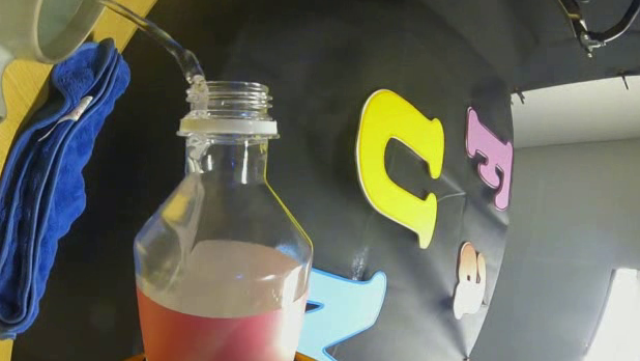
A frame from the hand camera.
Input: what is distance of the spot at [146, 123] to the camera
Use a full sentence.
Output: The camera is separated from the spot at [146, 123] by 420 millimeters.
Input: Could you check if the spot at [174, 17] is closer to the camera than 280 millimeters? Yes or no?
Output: No.
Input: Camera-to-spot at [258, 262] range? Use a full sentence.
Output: The distance between the lens and the spot at [258, 262] is 82 millimeters.
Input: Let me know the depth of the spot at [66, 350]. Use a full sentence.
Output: Measured from the camera, the spot at [66, 350] is 296 millimeters away.
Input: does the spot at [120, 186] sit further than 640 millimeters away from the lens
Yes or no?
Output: No.
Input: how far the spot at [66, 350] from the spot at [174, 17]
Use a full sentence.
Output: Going straight from the spot at [66, 350] to the spot at [174, 17] covers 635 millimeters.
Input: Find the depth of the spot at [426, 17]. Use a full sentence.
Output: The spot at [426, 17] has a depth from the camera of 688 millimeters.
